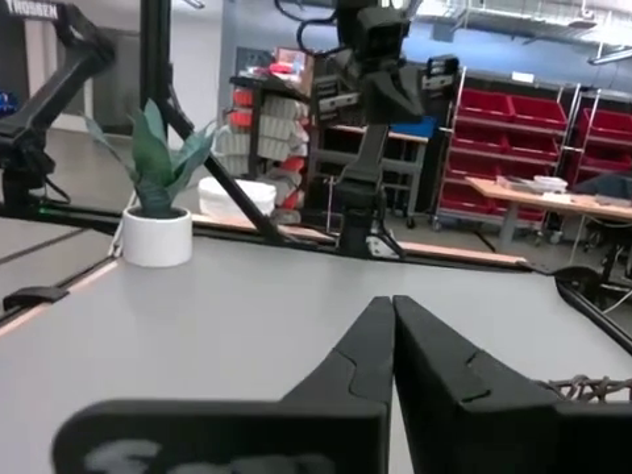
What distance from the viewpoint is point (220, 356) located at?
1.422 feet

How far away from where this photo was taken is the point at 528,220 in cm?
403.7

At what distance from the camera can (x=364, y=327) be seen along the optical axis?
84mm

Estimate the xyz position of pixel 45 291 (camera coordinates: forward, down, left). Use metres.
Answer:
(0.520, 0.064, 0.316)

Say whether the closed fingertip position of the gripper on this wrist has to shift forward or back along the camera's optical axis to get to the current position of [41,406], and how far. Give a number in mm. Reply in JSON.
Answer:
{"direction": "forward", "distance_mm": 240}

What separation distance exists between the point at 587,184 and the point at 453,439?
10.945ft

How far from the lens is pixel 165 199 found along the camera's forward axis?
25.13 inches

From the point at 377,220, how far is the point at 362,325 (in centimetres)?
70.1

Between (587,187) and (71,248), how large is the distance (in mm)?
3469

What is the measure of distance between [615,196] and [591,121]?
142.0cm

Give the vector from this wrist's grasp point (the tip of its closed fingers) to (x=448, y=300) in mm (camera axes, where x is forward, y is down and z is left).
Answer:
(506, 75, -177)

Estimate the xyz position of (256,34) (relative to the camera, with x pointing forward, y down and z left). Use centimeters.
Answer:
(490.1, -230.3, 67.3)

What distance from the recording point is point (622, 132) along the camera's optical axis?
378.8 cm

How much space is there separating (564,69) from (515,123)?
1342mm

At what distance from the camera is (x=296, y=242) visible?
2.480 feet

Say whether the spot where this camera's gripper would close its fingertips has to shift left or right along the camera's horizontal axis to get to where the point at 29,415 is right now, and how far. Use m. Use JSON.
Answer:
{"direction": "left", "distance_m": 0.237}

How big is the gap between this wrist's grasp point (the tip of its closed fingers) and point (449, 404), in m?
0.05

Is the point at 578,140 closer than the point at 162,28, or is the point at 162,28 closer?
the point at 162,28

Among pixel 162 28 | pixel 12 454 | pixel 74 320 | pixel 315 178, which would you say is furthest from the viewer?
pixel 315 178

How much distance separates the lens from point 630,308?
271.6 cm

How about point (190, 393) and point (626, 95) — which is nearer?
point (190, 393)

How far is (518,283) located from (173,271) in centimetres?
55.8

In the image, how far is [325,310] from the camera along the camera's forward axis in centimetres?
55.1

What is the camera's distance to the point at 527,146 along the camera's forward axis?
386.5cm

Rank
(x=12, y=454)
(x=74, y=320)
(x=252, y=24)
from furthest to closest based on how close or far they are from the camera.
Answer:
(x=252, y=24) → (x=74, y=320) → (x=12, y=454)

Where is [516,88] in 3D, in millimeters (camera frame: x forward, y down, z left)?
(3883, -1403, -1903)

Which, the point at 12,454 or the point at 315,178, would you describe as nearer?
the point at 12,454
